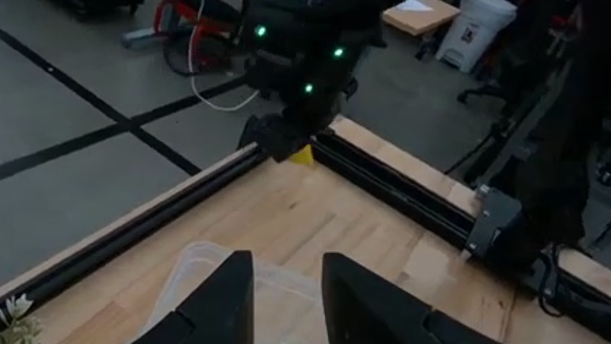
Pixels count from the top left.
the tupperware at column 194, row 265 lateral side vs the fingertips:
left
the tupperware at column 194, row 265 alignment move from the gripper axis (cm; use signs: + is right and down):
[-6.2, 16.0]
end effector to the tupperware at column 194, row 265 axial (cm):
30.6
